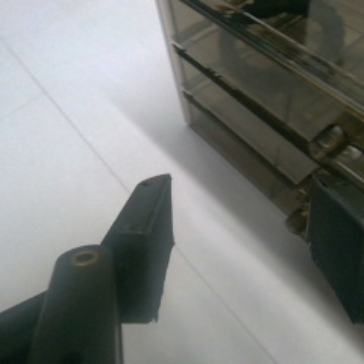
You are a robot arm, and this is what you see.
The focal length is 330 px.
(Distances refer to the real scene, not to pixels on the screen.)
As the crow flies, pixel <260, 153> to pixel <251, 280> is 6.7 cm.
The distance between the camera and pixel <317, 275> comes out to 16.7 cm.
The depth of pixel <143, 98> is 25.0 cm.
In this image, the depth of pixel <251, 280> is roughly 17.3 cm.
